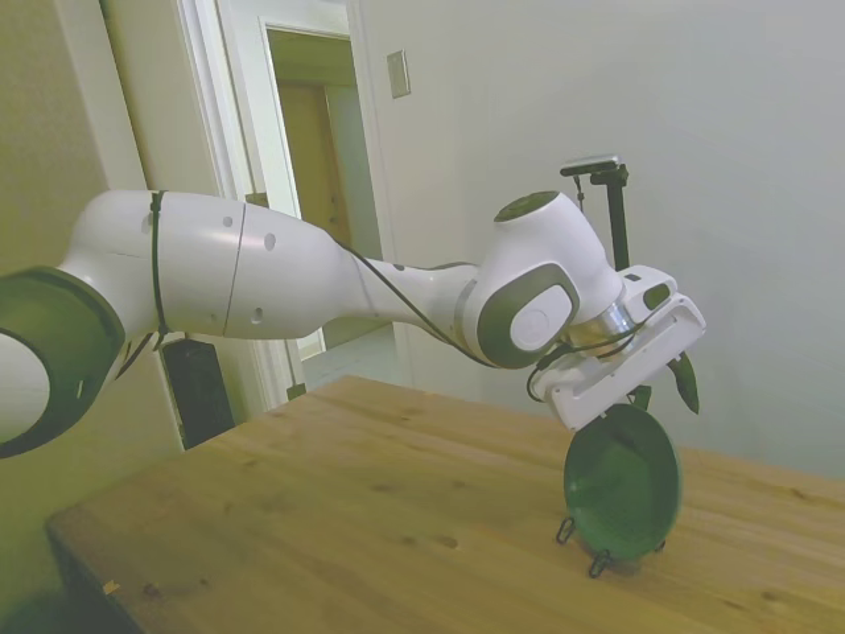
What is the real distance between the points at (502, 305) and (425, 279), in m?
0.128
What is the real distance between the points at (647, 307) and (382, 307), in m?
0.276
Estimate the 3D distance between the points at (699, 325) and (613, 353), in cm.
11.1
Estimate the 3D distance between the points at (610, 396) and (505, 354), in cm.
17.7
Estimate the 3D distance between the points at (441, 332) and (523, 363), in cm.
10.9
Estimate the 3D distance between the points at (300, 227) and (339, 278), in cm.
5.9
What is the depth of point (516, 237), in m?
0.488
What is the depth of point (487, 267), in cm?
49.8
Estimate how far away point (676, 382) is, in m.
0.617
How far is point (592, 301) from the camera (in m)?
0.517
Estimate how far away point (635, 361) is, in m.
0.575
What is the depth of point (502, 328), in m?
0.470
